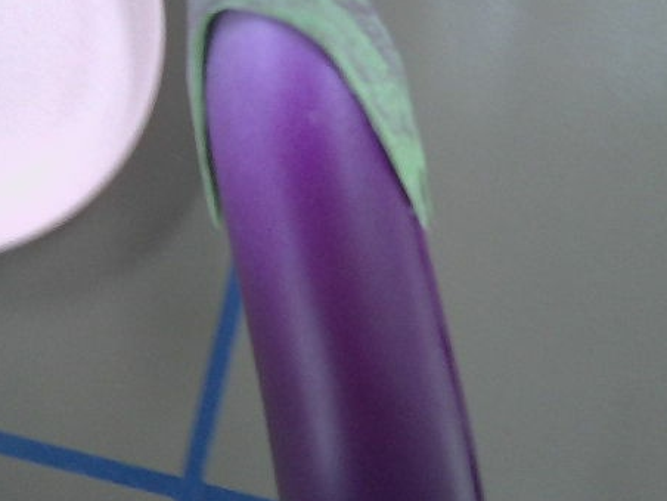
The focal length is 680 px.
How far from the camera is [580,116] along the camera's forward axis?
32.9 cm

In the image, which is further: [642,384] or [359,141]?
[642,384]

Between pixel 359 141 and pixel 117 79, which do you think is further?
pixel 117 79

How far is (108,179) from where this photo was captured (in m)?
0.312

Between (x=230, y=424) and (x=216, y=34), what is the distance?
0.744 feet

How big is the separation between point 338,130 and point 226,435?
0.750ft

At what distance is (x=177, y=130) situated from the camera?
0.319 meters

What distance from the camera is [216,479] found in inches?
12.65

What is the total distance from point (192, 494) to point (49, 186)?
0.510 ft

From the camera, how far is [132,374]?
0.320 m

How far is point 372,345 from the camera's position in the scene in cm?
12.5

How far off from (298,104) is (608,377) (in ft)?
0.863

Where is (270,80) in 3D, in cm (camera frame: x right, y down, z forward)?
(-1.2, -3.1, 12.6)

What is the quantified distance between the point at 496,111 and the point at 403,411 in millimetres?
232

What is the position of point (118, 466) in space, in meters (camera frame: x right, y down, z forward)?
(-0.099, 0.100, 0.320)

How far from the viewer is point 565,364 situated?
1.080 ft

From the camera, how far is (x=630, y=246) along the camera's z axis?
331 millimetres

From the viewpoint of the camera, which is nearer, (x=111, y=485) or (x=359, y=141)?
(x=359, y=141)

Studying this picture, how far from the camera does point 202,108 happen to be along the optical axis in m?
0.138

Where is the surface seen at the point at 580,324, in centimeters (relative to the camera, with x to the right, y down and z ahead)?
(12.0, 3.6, 32.9)

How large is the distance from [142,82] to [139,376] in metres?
0.134
